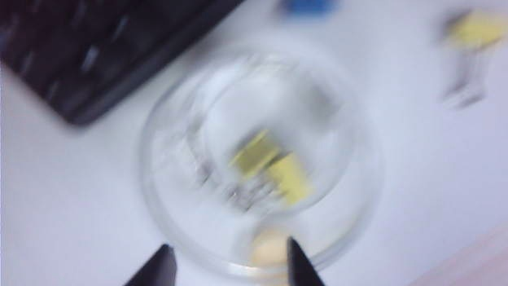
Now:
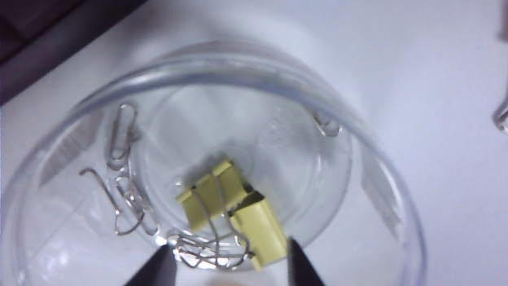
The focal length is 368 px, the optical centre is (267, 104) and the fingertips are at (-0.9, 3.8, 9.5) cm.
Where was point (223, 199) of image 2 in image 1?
[265, 153]
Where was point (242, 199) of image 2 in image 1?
[278, 153]
